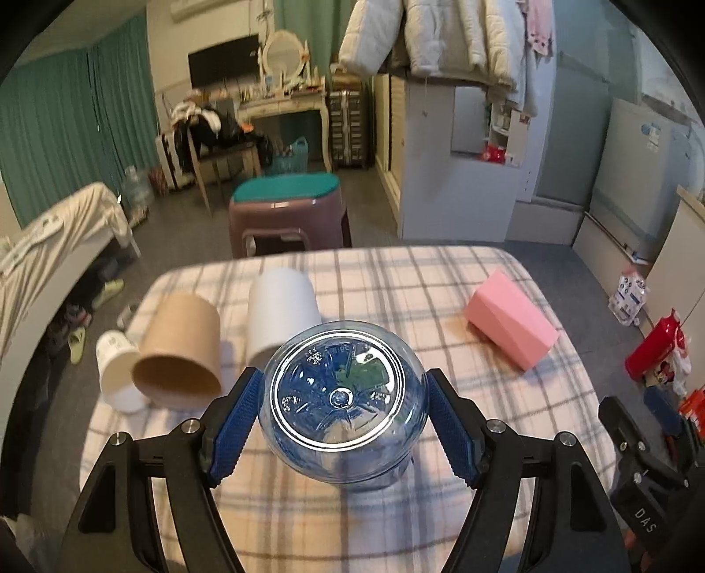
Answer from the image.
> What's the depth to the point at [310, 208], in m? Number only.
0.657
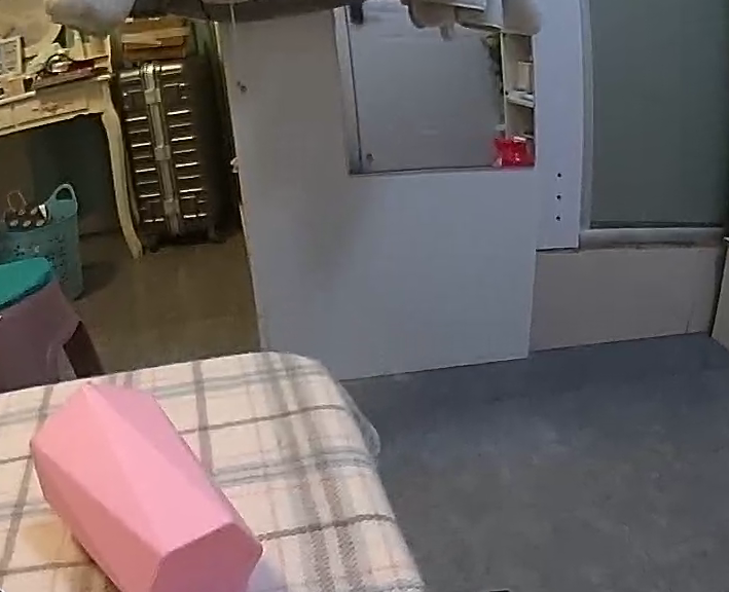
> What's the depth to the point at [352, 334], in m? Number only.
1.351
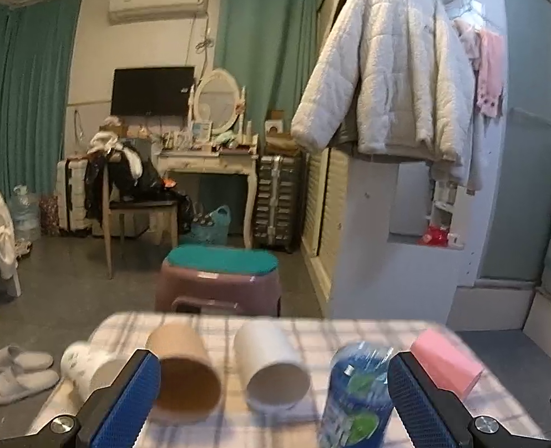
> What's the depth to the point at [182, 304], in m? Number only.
0.857
